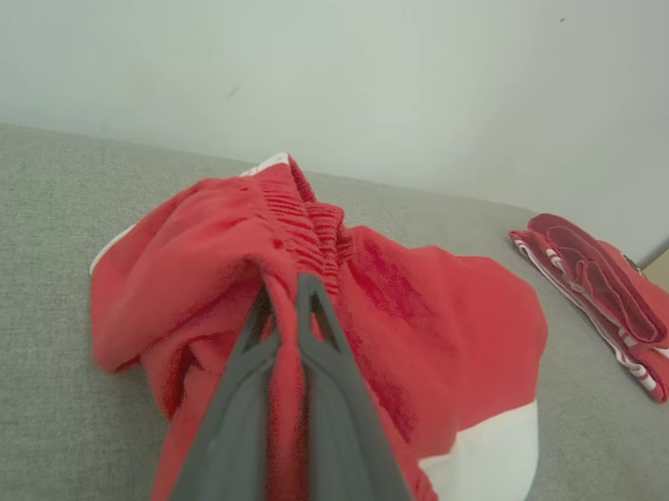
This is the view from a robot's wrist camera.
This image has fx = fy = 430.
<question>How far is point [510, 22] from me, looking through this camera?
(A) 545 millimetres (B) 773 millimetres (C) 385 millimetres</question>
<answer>(A)</answer>
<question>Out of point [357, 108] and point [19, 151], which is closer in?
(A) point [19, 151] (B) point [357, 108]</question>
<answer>(A)</answer>
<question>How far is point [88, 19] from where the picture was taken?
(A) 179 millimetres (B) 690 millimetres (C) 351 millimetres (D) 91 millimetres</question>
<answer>(C)</answer>
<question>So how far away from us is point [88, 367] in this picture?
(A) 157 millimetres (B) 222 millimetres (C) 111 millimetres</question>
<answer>(A)</answer>
